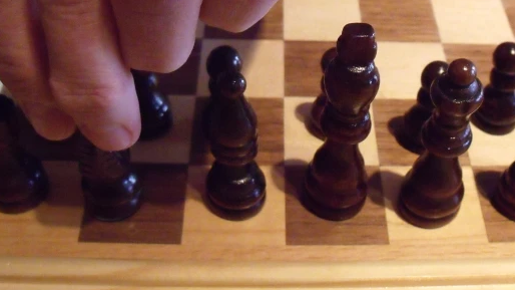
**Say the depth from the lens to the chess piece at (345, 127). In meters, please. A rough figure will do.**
0.30 m

